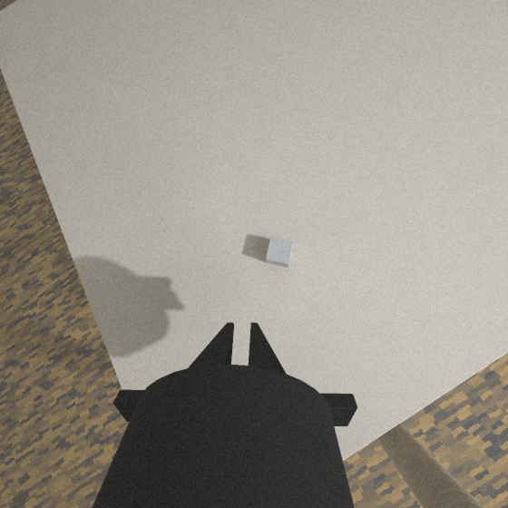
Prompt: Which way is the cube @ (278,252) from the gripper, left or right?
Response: right

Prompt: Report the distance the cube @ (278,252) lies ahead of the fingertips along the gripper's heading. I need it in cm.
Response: ~8.2cm

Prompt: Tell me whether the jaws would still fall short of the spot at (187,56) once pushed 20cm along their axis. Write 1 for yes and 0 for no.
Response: 1

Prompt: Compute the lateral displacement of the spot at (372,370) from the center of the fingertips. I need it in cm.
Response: 11.4cm to the right

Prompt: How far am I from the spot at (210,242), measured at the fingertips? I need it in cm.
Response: ~12.5cm

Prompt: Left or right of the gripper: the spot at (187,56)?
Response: left

